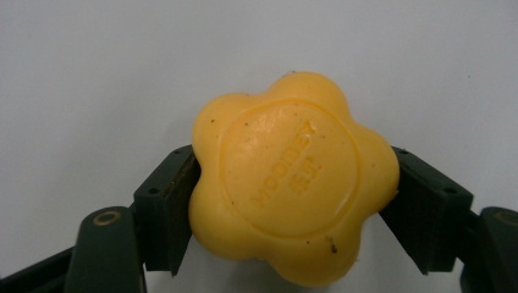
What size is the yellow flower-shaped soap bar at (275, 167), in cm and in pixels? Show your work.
True size: about 5.5 cm
Edges: (193, 137), (383, 206)
Size in the image = sqrt((383 - 193)^2 + (206 - 137)^2) = 202 px
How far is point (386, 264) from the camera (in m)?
0.098
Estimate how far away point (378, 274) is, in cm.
9.7
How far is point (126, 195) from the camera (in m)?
0.106
